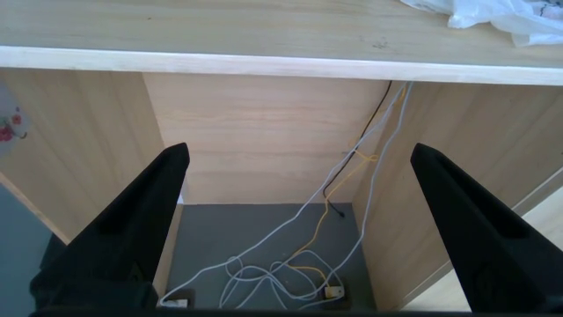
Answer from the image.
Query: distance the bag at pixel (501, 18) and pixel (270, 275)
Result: 101.9 centimetres
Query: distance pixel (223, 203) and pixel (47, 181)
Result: 84.5 centimetres
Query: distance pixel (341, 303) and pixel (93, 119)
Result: 97.0 centimetres
